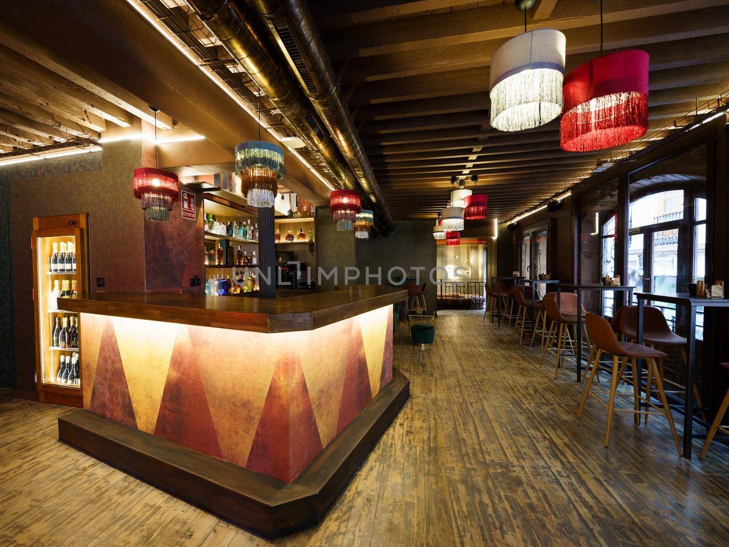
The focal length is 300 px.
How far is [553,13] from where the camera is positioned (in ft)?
6.88

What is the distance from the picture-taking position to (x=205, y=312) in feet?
5.93

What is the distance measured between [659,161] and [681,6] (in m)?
2.94

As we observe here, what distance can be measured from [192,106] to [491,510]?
12.0ft

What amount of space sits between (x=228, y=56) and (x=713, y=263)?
16.4 ft

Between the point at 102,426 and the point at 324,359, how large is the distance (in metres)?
2.09

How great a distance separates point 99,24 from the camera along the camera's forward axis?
5.21ft

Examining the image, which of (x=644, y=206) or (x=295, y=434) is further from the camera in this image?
(x=644, y=206)

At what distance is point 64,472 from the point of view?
225cm

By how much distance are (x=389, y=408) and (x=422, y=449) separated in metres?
0.48

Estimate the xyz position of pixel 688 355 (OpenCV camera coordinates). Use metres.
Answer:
(2.57, 0.65, 2.56)

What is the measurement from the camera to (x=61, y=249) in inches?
144

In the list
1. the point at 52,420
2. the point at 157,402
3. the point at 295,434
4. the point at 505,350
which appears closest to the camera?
the point at 295,434

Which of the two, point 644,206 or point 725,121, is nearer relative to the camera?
point 725,121

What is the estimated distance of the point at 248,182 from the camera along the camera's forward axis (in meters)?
2.20

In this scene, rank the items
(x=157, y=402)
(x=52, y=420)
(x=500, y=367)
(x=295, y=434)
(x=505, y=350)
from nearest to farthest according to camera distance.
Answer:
(x=295, y=434) < (x=157, y=402) < (x=52, y=420) < (x=500, y=367) < (x=505, y=350)

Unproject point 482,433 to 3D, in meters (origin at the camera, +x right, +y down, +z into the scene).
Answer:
(1.10, 1.52, 2.92)

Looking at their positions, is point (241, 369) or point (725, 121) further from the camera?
point (725, 121)

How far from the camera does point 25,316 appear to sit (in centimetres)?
367

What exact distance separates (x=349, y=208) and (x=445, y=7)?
2.13 meters

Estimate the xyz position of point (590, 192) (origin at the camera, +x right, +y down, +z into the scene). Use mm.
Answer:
(4280, -1539, 6009)

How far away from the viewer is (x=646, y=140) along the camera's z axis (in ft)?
13.6

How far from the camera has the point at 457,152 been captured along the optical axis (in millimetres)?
4329
